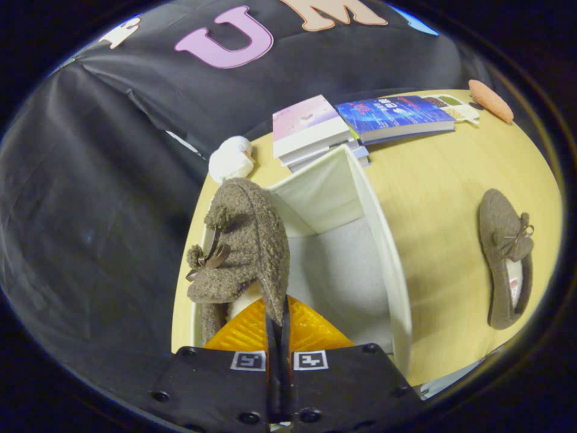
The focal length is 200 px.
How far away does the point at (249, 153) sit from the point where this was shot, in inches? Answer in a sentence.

I'd say 21.2 inches.

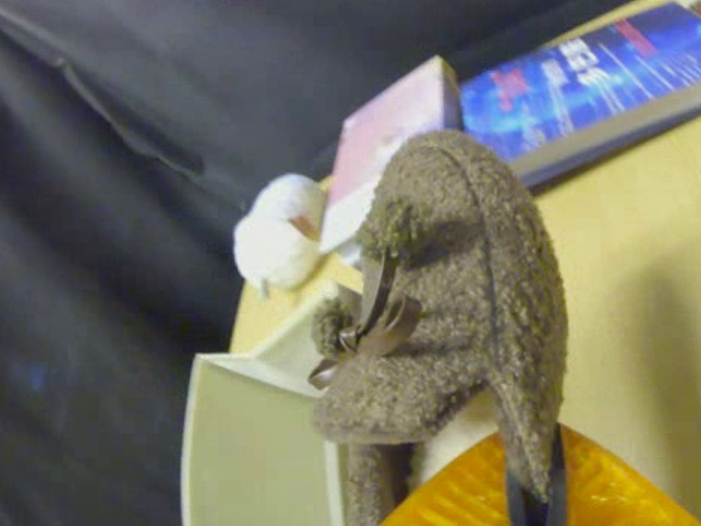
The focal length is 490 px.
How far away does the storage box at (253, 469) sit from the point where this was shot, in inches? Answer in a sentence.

I'd say 14.6 inches.

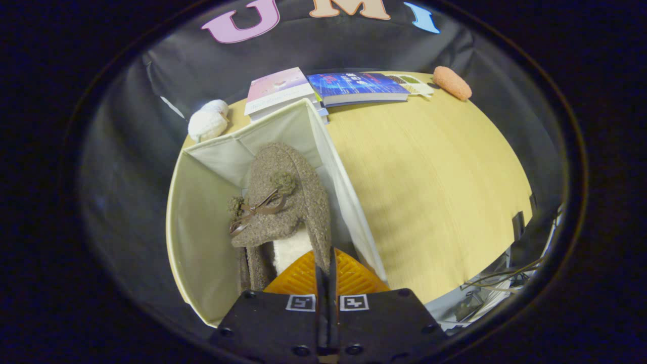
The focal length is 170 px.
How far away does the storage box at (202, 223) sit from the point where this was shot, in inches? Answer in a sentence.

I'd say 6.6 inches.

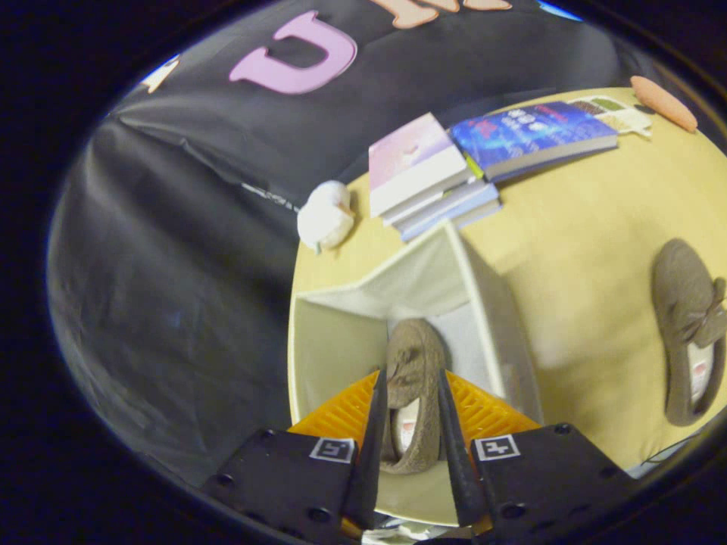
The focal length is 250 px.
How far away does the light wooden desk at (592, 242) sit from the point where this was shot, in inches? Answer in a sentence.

I'd say 8.0 inches.

